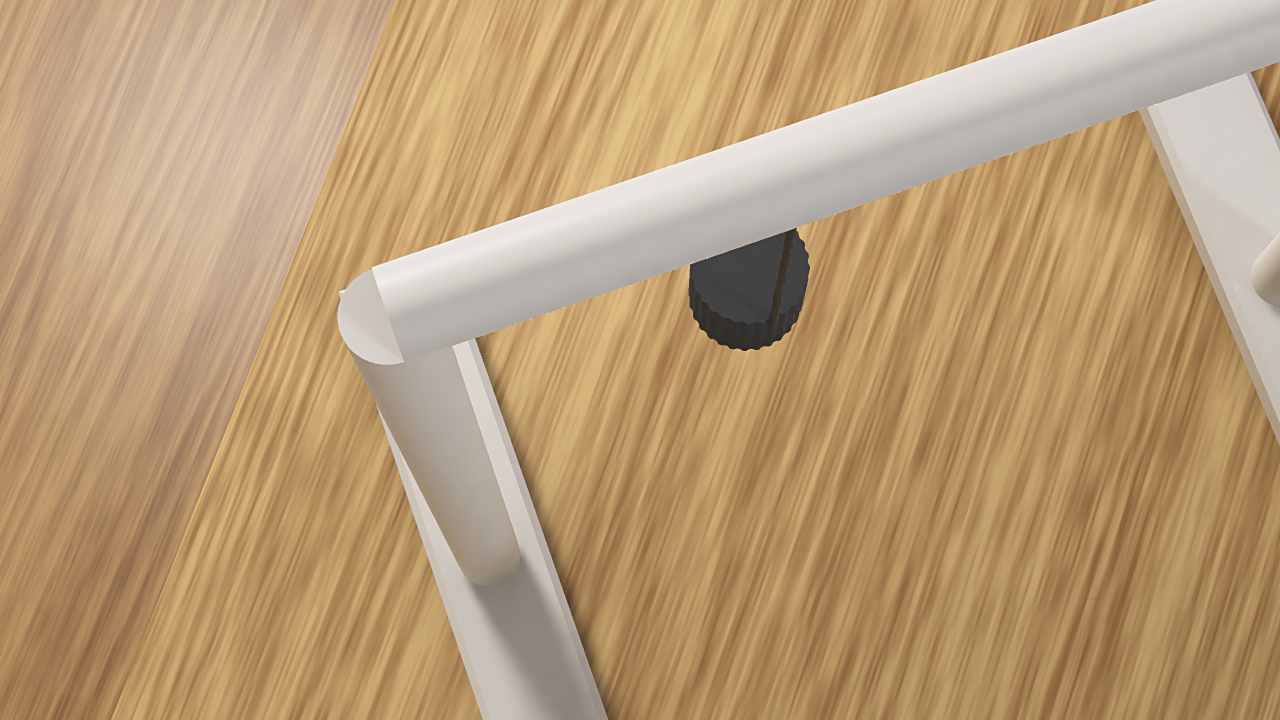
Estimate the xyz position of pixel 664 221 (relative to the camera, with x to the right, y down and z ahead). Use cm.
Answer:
(0.4, -2.2, 39.3)

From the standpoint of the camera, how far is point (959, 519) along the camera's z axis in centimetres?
65.7

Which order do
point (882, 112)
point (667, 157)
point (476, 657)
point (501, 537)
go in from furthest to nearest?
point (667, 157), point (476, 657), point (501, 537), point (882, 112)

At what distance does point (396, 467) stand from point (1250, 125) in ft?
0.803

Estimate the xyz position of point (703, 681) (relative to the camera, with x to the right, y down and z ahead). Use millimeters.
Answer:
(16, 83, 648)

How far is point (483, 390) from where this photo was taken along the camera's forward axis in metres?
0.654

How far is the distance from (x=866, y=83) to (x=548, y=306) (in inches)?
12.04

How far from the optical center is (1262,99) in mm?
673

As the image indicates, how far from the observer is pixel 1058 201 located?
2.221ft

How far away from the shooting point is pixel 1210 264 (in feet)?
2.181

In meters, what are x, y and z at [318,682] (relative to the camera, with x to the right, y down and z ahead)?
(-0.083, 0.083, 0.648)

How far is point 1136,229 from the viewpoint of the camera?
2.215 feet

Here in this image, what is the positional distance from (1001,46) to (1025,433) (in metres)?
0.108

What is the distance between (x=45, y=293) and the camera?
1579 millimetres

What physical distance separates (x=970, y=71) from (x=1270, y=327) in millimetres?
282

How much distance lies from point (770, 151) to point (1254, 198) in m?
0.304

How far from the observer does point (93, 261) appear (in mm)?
1584

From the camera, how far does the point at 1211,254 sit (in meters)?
0.663

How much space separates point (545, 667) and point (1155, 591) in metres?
0.160

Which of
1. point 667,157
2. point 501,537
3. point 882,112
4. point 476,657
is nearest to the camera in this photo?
point 882,112

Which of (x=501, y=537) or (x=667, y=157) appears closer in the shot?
(x=501, y=537)

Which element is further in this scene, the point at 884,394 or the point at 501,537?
the point at 884,394

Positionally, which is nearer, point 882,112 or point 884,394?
point 882,112
